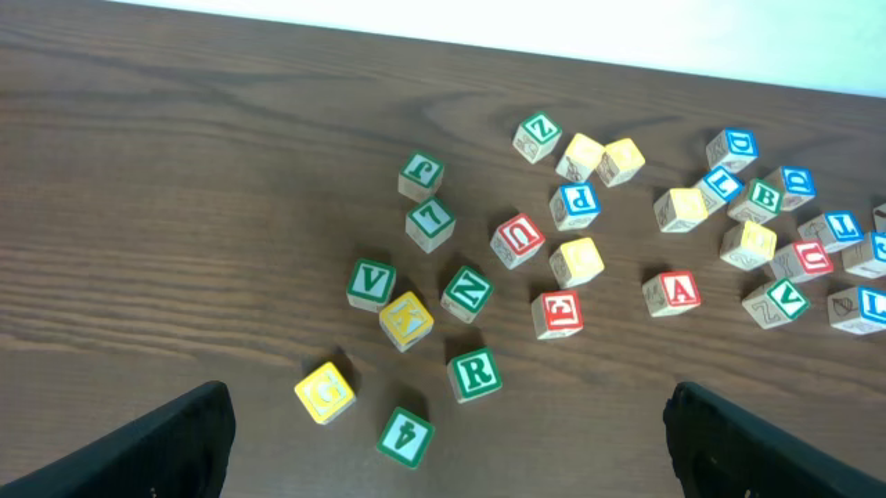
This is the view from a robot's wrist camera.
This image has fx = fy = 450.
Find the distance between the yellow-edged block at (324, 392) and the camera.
304 mm.
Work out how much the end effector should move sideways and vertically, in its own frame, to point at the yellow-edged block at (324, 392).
82 mm to the left, 148 mm down.
